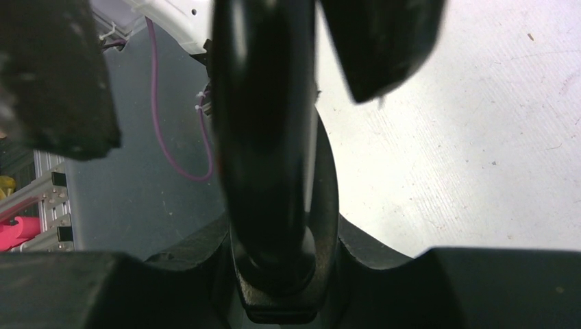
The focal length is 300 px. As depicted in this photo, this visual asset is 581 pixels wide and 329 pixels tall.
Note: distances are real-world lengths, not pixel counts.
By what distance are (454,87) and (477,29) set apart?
0.09m

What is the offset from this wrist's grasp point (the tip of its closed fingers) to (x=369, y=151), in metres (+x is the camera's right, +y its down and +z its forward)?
(0.124, -0.036, 0.294)

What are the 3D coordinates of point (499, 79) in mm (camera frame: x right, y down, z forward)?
(291, -117, 404)

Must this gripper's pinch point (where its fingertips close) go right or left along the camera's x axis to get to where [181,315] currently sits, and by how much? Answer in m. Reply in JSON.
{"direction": "left", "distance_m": 0.018}

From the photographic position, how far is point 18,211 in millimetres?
646

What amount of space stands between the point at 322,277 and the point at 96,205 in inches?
25.27

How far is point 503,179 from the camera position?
1.245 feet

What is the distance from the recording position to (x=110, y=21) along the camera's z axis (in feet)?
2.02

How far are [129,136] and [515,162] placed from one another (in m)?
0.66

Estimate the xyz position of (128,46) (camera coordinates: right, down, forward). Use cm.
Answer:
(-35.2, -25.7, 64.8)

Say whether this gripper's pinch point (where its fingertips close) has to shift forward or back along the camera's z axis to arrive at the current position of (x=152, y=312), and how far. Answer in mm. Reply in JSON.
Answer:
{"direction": "back", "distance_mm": 101}

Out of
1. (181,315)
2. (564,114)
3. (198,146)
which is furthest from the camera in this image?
(198,146)

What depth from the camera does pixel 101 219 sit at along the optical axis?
0.58m

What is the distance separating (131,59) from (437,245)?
26.62 inches

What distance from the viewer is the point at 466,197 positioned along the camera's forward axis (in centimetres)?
39.0

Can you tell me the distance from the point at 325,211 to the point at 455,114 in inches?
15.49

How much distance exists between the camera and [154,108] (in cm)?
59.3

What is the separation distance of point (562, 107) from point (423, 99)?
0.539 ft

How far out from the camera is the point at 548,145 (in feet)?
1.22

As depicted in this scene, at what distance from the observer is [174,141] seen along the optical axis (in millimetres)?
561

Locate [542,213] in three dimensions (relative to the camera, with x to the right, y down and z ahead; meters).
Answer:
(0.311, 0.061, 0.360)

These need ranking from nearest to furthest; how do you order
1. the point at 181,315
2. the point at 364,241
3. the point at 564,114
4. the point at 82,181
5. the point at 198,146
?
the point at 181,315 < the point at 364,241 < the point at 564,114 < the point at 198,146 < the point at 82,181

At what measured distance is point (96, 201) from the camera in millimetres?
594

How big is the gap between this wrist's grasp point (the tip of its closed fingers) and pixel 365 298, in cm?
9.7

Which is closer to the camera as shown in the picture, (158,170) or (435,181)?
(435,181)

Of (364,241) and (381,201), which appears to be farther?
(381,201)
